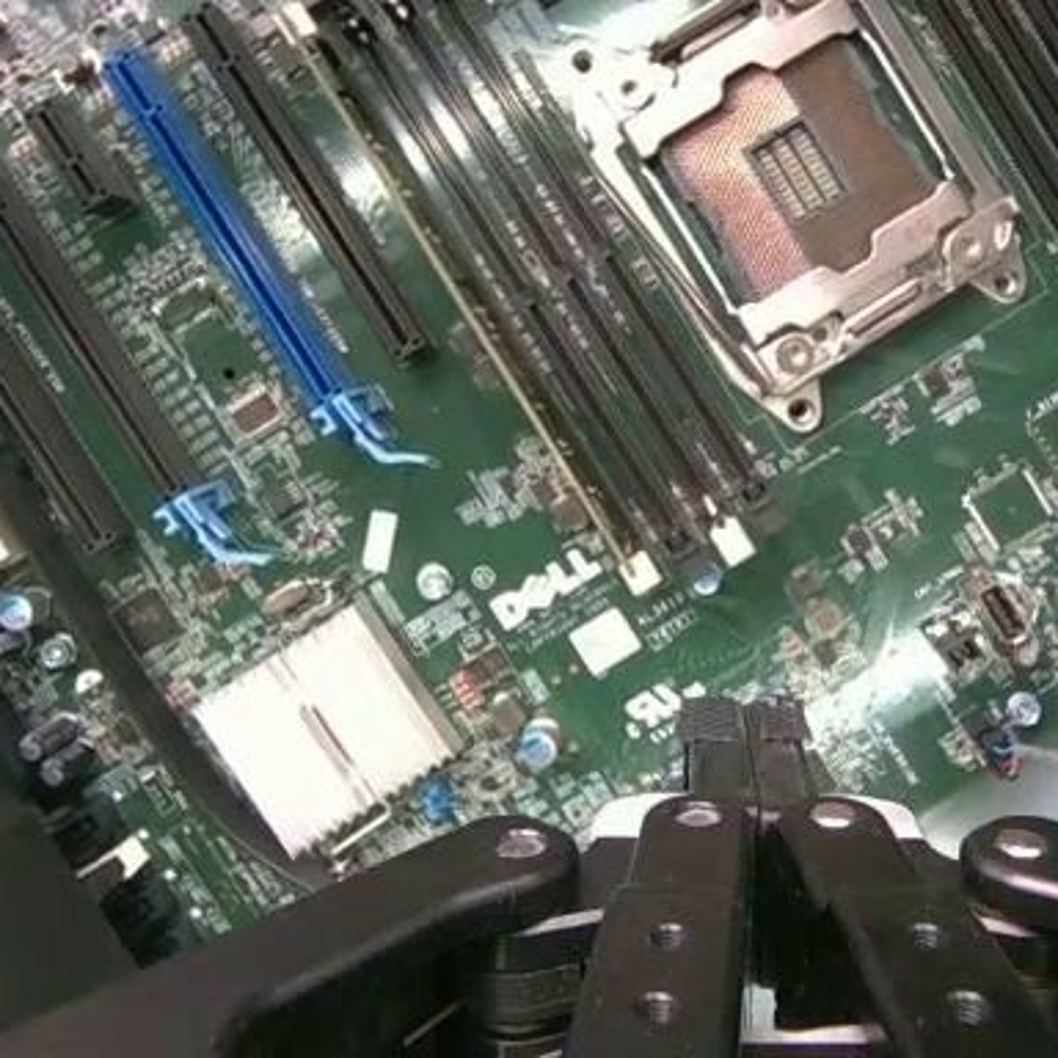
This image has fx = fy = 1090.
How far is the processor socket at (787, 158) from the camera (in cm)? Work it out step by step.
Real size ≈ 8.4 cm
Endpoints: (695, 15), (897, 327)
Size in pixels = √((897 − 695)² + (327 − 15)²) = 372 px
Distance from the camera = focal length × real size ÷ size in pixels = 1090 × 8.4 ÷ 372 = 24.6 cm
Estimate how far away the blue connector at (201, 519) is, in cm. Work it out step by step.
Real size ≈ 2.1 cm
Endpoints: (183, 493), (236, 567)
Size in pixels = √((236 − 183)² + (567 − 493)²) = 91 px
Distance from the camera = focal length × real size ÷ size in pixels = 1090 × 2.1 ÷ 91 = 25.2 cm
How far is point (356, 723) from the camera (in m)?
0.241
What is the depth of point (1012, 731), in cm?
25.6
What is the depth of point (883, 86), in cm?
24.9
